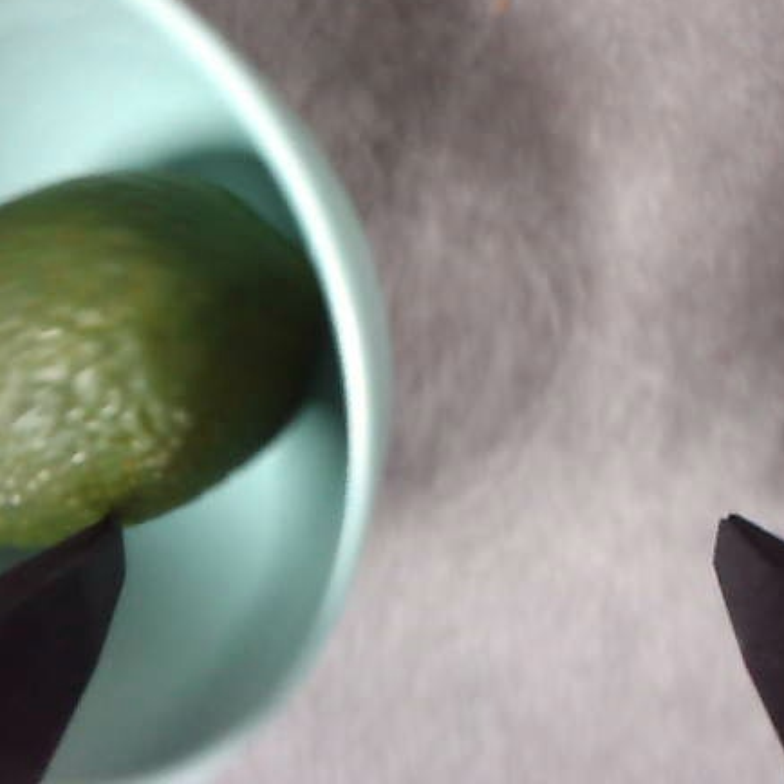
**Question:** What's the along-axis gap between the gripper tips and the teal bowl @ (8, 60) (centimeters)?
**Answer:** About 3.1 cm.

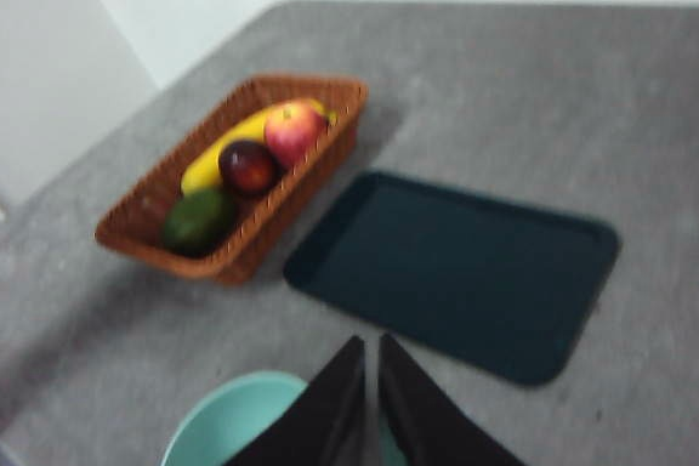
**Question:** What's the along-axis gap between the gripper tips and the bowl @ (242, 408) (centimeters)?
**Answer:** About 21.5 cm.

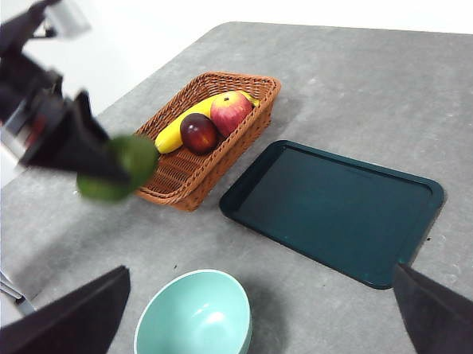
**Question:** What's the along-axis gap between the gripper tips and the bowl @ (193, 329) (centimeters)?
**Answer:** About 21.3 cm.

